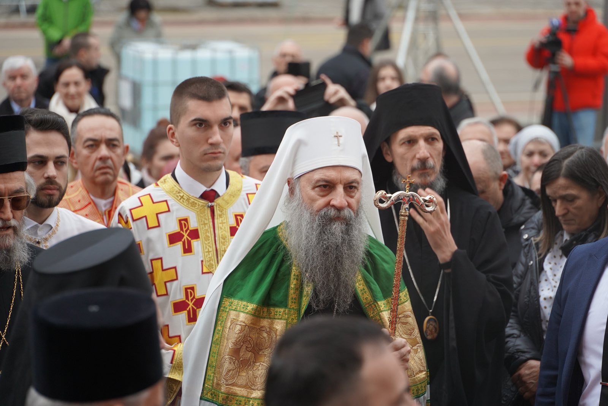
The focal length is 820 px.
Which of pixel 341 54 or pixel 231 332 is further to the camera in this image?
pixel 341 54

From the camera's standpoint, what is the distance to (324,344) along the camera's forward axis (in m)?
1.95

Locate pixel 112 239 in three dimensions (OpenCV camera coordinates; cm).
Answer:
(-64, 12, 273)

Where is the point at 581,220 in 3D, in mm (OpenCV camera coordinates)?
(1495, 95, 4402)

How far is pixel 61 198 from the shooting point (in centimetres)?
427

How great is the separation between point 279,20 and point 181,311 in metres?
18.9

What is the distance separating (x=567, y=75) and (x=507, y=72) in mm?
8516

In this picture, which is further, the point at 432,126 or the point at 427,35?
the point at 427,35

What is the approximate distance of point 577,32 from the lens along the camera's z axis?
877 cm

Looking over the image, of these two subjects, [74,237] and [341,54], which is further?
[341,54]

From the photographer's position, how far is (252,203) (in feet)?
12.1

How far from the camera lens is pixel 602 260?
3555 mm

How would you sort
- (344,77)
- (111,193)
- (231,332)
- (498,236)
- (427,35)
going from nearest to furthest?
(231,332), (498,236), (111,193), (344,77), (427,35)

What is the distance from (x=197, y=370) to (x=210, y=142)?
1.27m

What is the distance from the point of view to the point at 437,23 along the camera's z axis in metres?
11.1

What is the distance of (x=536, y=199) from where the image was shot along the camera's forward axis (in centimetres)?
541

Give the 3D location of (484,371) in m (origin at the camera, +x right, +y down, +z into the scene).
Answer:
(0.91, 0.85, 4.13)

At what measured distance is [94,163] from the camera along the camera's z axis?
523 cm

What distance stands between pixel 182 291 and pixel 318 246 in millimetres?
902

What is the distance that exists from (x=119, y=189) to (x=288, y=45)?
4746mm

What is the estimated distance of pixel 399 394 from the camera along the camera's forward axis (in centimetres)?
200

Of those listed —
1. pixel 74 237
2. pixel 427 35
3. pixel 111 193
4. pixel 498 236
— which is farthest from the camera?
pixel 427 35

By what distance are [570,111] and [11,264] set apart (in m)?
6.78
